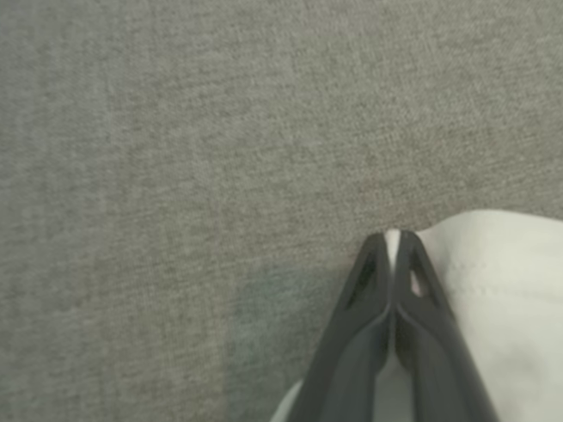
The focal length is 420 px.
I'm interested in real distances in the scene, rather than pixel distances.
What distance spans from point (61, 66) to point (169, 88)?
28 millimetres

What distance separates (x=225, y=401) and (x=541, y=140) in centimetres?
8.8

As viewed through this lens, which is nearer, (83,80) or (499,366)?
(499,366)

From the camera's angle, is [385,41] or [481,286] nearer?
[481,286]

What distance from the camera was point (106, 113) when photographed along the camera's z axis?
0.349 feet

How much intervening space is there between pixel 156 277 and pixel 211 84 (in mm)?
46

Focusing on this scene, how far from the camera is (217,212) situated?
0.311 feet

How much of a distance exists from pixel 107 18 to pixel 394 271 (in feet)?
0.311

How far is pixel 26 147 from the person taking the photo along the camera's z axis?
0.107 m

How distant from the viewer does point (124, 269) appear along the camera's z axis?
9.5 centimetres

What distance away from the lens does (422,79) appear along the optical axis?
0.097 metres

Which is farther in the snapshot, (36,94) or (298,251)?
(36,94)

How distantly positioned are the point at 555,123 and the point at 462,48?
29 millimetres

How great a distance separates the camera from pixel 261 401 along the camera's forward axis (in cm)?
8.3

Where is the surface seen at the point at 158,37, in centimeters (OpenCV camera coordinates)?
(-2.9, -4.2, 11.1)

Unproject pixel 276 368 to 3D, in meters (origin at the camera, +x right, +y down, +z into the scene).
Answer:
(-0.001, 0.031, 0.084)

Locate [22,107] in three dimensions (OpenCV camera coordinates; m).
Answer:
(-0.059, -0.024, 0.111)

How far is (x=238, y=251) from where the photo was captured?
9.1 cm

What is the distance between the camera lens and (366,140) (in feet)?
0.308

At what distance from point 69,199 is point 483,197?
0.295 feet

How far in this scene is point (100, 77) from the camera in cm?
11.0
